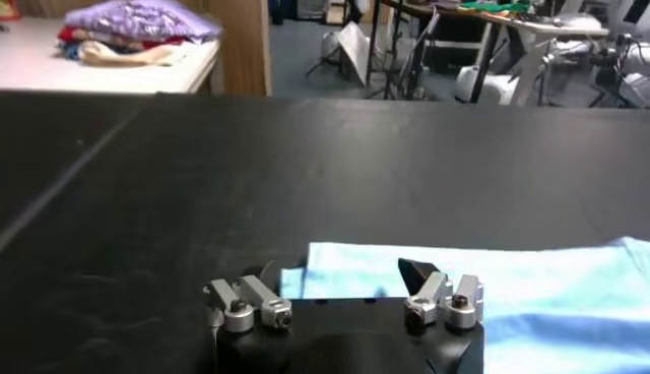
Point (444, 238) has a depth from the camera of 0.300m.
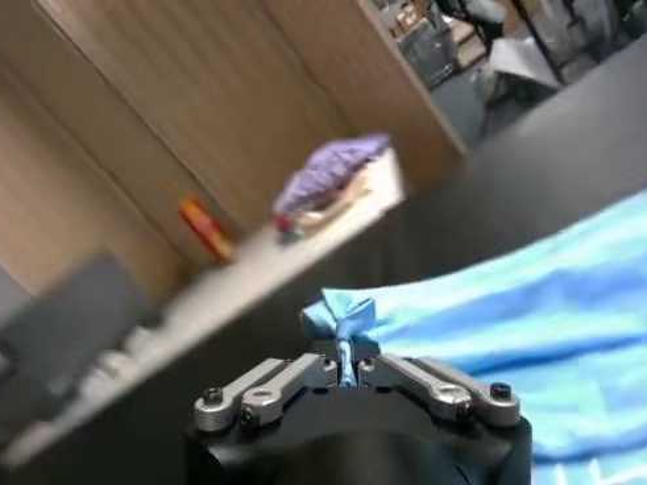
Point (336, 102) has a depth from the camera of 1.367m.
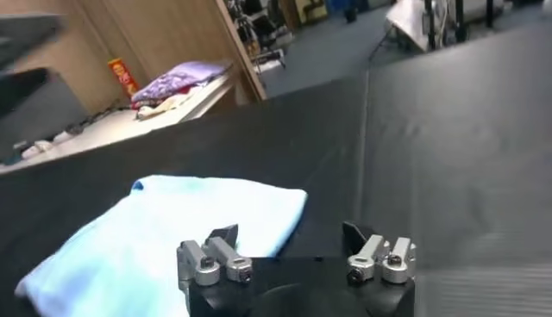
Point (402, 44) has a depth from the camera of 3.052m.
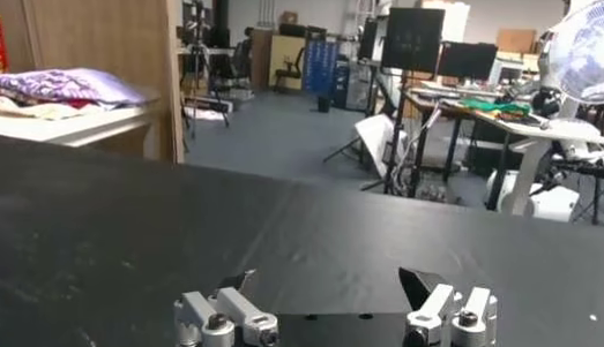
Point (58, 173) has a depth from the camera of 0.589m.
